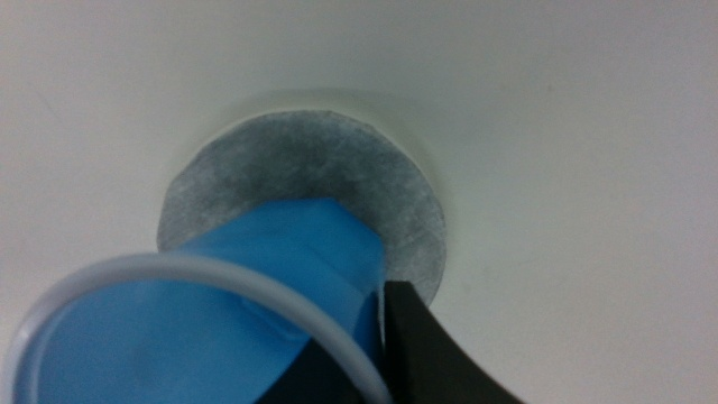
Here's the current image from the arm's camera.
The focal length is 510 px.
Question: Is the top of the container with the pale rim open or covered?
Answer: The top of the container is open.

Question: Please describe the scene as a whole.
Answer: A blue, cup-like container with a pale rim is seen close to the camera, next to dark parts that appear to belong to a gripper. Behind it, a round grey disc lies against a plain, pale surface. The image is dim and somewhat blurred.

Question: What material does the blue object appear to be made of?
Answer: The blue object appears to be made of plastic.

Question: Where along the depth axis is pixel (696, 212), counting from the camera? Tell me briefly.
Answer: 15 centimetres.

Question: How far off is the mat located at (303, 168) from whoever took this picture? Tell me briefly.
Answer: It's 15 centimetres away.

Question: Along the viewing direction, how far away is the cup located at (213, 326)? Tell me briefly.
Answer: Depth: 16 centimetres.

